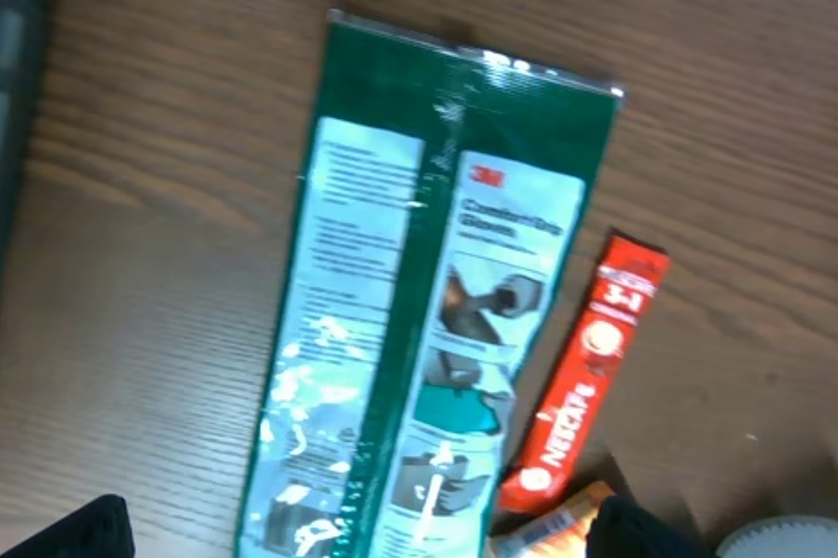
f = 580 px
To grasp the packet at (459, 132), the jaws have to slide right.
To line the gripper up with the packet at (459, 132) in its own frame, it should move 5 cm to the right and 3 cm up.
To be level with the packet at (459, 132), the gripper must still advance 21 cm.
